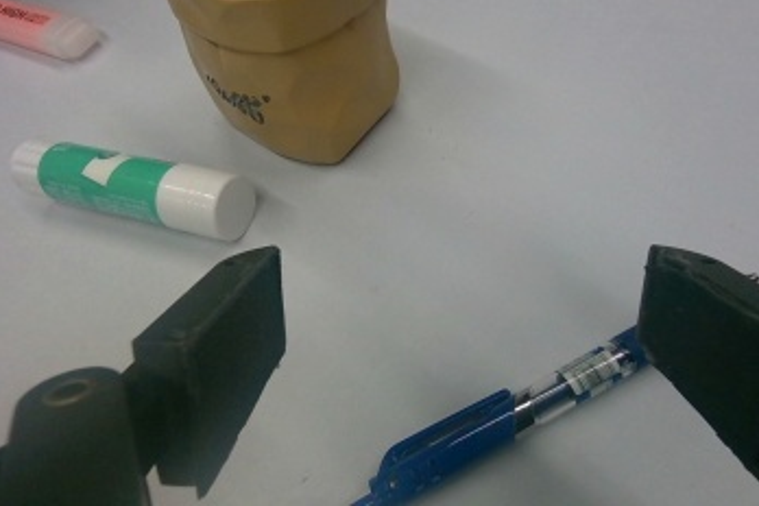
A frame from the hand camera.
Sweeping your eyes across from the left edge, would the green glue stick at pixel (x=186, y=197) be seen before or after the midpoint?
before
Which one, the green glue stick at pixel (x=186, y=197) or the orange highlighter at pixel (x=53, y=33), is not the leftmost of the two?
the green glue stick
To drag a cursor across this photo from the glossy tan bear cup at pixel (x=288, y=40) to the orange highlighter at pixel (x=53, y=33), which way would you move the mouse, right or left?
left
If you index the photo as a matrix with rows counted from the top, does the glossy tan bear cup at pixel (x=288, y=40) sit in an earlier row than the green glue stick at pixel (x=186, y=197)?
yes
